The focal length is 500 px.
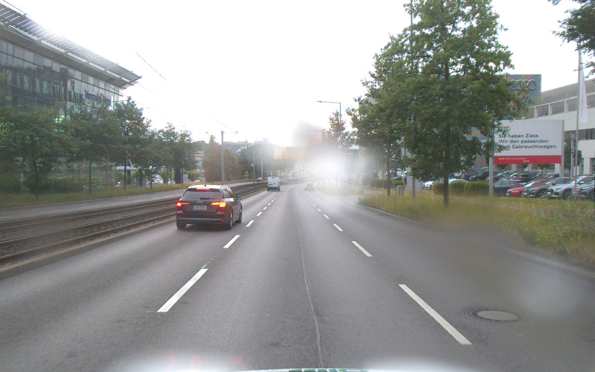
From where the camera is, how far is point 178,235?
14.5m

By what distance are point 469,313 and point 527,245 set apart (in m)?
5.82

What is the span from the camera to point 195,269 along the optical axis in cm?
888

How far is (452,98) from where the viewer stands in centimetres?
2045

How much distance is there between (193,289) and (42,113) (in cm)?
4489

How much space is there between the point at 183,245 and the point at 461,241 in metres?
7.42

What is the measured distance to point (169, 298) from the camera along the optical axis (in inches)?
262

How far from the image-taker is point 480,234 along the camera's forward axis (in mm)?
13892

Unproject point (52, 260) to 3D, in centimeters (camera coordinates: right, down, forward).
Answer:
(-467, 138, 936)

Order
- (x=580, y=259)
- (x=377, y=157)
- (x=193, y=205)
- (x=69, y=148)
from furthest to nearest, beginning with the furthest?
(x=69, y=148) → (x=377, y=157) → (x=193, y=205) → (x=580, y=259)

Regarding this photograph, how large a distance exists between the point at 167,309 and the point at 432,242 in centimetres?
905

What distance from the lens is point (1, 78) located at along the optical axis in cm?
3240

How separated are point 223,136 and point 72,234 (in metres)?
45.2

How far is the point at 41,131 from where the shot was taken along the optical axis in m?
42.2

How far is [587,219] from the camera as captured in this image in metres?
12.2

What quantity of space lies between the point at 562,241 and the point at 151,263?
27.8ft

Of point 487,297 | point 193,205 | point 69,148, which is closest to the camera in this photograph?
point 487,297

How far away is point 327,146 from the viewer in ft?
232

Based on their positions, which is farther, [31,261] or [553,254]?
[553,254]

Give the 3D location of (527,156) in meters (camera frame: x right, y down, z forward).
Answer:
(18.83, -2.09, 41.84)

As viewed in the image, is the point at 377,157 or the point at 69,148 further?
the point at 69,148

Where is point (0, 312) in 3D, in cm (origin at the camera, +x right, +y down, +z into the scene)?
(-357, 145, 591)

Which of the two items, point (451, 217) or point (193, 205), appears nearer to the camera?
point (193, 205)
